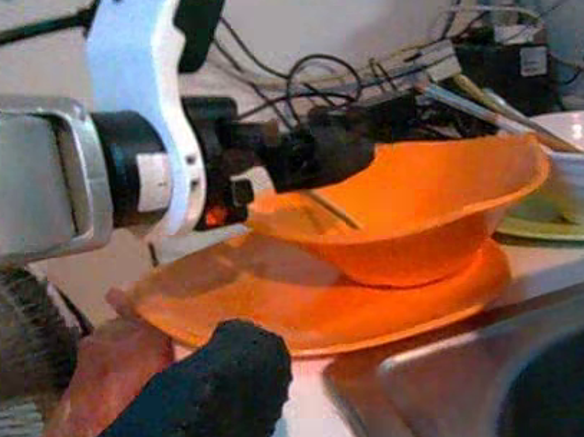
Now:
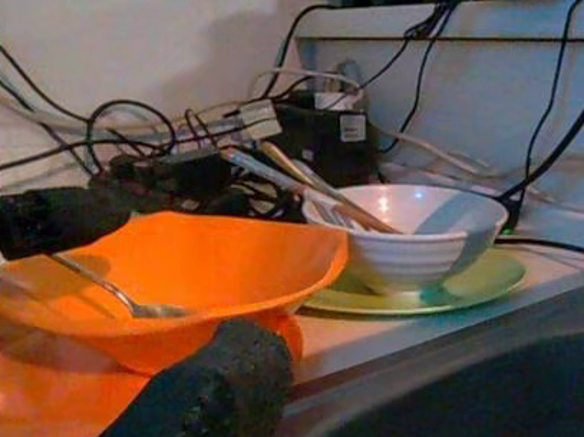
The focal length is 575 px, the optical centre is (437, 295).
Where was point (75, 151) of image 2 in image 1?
[276, 106]
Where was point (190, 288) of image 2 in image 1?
[393, 217]
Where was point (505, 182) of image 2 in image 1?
out of view
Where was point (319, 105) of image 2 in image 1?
[499, 39]
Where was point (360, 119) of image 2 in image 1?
[541, 51]
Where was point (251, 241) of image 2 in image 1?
[449, 170]
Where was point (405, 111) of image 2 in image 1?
out of view
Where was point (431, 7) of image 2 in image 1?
out of view
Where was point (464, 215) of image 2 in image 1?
out of view
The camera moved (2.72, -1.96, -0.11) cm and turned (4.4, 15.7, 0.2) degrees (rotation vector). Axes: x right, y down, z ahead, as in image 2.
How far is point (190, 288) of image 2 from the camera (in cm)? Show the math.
Same point in image 1: (393, 217)
Lens distortion: small
Without the rotation = (393, 217) rotated by (-4.4, -15.7, -0.2) degrees = (228, 259)
Parallax in x = 228 - 190 = 38 px
Pixels from centre = 228 - 437 = -209 px
Depth = (focal length * move right - pixels from centre * move ahead) / parallax = (575 * 2.72 - (-209) * (-0.11)) / 38 = (1564 - 22.99) / 38 = 1541.01 / 38 = 40.6 cm
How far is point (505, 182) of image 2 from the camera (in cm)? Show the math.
Same point in image 1: out of view, so can't triangulate
Estimated depth ~ 62.7 cm
